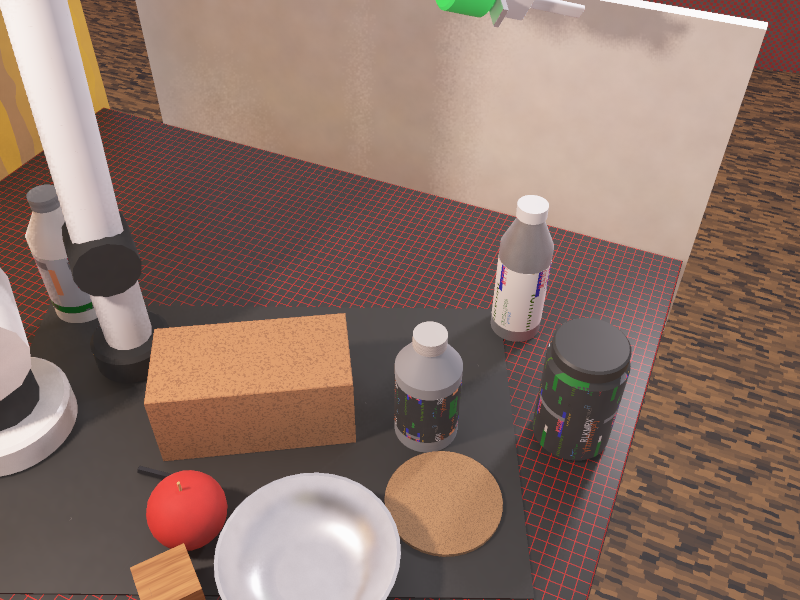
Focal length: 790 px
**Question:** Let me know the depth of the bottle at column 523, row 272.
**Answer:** 775 mm

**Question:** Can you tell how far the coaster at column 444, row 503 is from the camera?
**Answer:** 694 mm

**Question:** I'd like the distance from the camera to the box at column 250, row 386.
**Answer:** 684 mm

